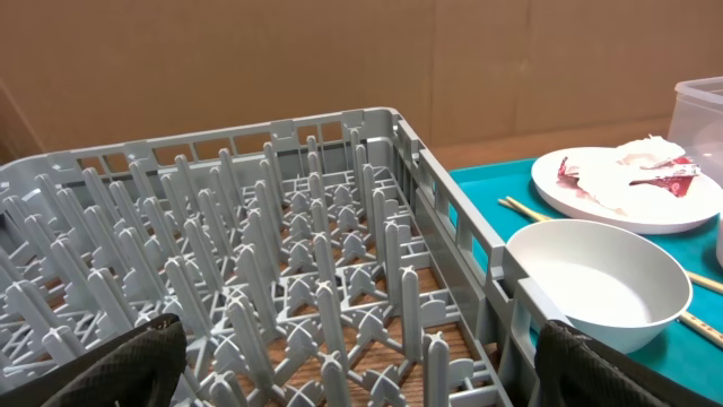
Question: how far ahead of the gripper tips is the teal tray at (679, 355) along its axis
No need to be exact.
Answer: 11 centimeters

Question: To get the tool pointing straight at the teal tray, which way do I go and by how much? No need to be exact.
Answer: right: 22 centimeters / down: 13 centimeters

